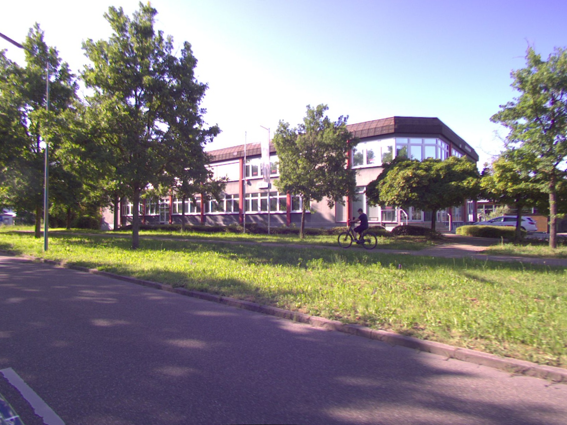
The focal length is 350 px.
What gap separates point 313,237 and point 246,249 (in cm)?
902

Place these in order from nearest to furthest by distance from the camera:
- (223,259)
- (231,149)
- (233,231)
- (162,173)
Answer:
(223,259), (162,173), (233,231), (231,149)

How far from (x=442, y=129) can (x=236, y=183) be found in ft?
63.6

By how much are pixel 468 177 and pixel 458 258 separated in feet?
25.0

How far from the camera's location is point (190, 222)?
40.6 m

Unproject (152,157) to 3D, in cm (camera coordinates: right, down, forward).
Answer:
(-511, -208, 1349)

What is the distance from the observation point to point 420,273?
9.13 meters

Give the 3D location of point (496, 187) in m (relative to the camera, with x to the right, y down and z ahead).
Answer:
(9.50, -1.08, 16.38)

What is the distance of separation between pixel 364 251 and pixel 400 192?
213 inches

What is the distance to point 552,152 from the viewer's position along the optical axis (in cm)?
1370

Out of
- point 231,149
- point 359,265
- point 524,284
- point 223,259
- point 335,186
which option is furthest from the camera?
point 231,149

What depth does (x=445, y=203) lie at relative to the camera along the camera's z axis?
19658 millimetres

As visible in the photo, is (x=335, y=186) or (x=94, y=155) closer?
(x=94, y=155)

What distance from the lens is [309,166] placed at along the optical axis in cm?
2132

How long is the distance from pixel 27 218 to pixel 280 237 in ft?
214

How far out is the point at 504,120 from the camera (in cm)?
1464

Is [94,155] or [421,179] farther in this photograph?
[421,179]

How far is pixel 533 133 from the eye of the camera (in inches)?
581

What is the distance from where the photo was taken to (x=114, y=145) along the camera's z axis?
17459 millimetres

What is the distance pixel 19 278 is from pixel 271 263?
6.88 m

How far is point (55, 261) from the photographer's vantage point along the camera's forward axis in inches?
478

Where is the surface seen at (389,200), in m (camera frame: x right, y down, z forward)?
(5.25, -0.60, 17.96)

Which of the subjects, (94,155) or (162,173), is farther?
(162,173)
